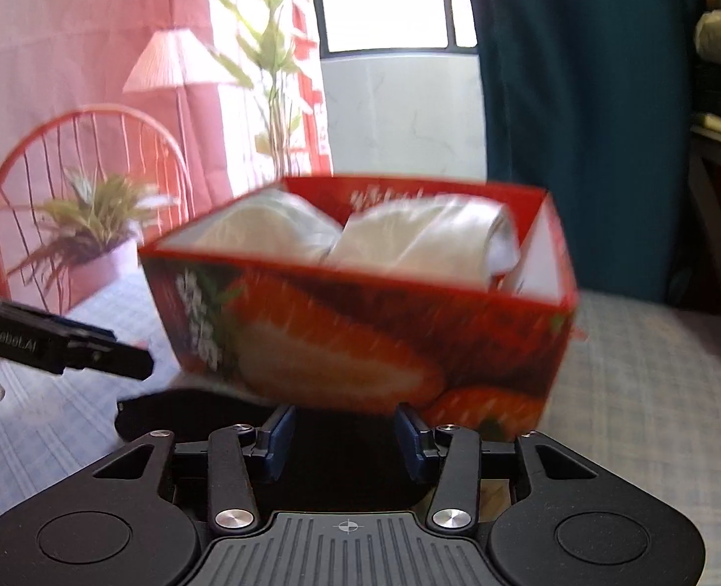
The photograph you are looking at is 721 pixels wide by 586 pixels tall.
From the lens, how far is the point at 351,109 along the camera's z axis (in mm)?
1860

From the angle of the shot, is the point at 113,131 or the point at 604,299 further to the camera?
the point at 113,131

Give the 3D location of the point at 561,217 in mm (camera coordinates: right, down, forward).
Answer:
(261, -102, 424)

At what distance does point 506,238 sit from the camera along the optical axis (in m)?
0.203

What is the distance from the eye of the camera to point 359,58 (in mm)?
1729

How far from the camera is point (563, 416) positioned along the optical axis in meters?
0.245

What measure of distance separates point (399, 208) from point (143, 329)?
1.108ft

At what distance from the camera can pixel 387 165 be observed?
197.5 cm

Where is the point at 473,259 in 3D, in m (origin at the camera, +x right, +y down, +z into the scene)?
(0.055, -0.017, 0.175)

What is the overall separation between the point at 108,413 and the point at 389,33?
216.8 cm

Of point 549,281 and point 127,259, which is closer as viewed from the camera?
point 549,281

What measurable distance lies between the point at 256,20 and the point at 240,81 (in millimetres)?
178

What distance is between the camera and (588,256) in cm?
42.3

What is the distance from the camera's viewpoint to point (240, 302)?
9.13 inches

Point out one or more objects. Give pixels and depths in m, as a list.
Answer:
- box [361,324]: 0.199 m
- red chair [40,186]: 0.380 m
- potted plant [89,225]: 0.478 m
- white rolls [411,240]: 0.214 m

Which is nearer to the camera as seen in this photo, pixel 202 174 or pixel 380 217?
pixel 380 217

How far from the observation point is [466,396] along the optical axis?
194 millimetres

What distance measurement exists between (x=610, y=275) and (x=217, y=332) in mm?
471
